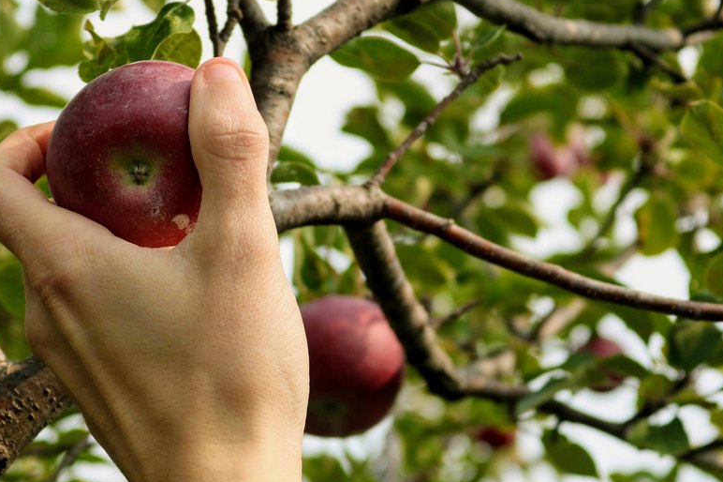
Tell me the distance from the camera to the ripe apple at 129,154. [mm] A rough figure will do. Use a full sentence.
The camera is separated from the ripe apple at 129,154 by 634 mm.
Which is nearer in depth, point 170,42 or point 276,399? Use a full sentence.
Of point 170,42 and point 276,399, the one in front from the camera's view is point 276,399.
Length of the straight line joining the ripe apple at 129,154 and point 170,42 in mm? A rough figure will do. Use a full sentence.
The segment joining the ripe apple at 129,154 and point 170,42 has a length of 75 mm.
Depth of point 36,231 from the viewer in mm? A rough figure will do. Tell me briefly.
Point 36,231 appears at a camera distance of 616 mm.
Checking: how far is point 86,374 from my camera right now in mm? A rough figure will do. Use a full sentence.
The estimated depth of point 86,374 from the camera is 612 mm.
